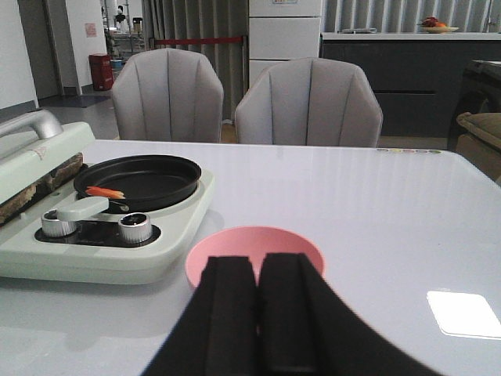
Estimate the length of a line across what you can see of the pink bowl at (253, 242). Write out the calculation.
Actual size ≈ 12.8 cm
Opposite edges: (186, 259), (316, 247)
Size in the image = √((316 - 186)² + (259 - 247)²) = 131 px
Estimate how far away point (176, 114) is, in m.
1.809
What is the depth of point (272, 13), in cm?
303.5
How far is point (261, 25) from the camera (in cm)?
308.8
